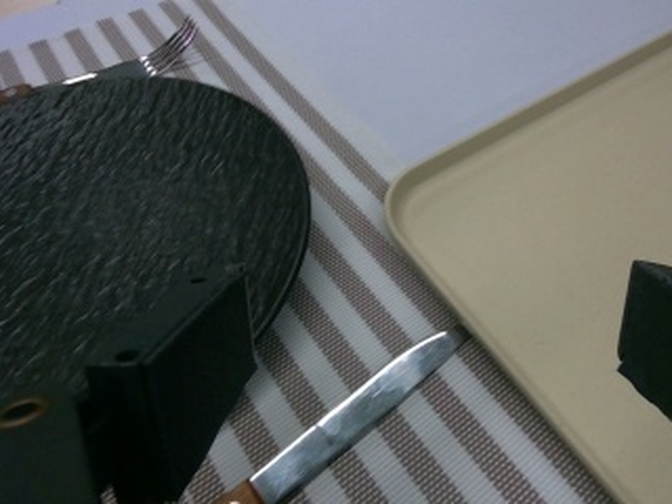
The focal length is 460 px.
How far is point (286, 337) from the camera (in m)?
0.204
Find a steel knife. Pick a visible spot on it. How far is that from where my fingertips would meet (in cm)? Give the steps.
Where the fingertips would meet: at (440, 282), depth ≈ 11.4 cm
Steel knife: at (362, 412), depth ≈ 18.6 cm
Forward = object depth − fingertip depth = 18.6 − 11.4 = 7.2 cm
Right of the fingertips ≈ -2.6 cm
Down from the fingertips ≈ 5.8 cm
Total distance = √(forward² + right² + down²) = √(7.2² + (-2.6)² + 5.8²) = 9.6 cm
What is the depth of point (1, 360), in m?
0.178
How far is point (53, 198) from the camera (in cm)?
22.8
